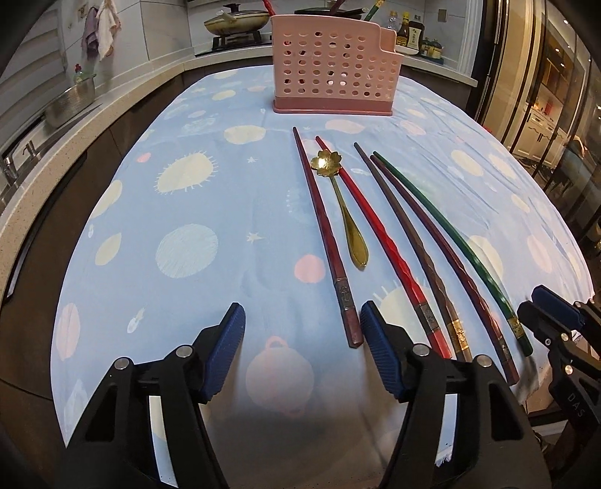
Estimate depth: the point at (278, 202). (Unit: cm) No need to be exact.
Approximately 17 centimetres.
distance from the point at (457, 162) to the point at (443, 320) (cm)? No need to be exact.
Just about 22 centimetres.
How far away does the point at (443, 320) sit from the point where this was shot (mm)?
Estimated at 116 millimetres.
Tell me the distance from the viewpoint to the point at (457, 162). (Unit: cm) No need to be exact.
It's roughly 23 centimetres from the lens.
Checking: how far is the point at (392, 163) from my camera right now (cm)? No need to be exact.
Somewhere near 21 centimetres.
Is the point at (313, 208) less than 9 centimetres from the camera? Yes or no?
no
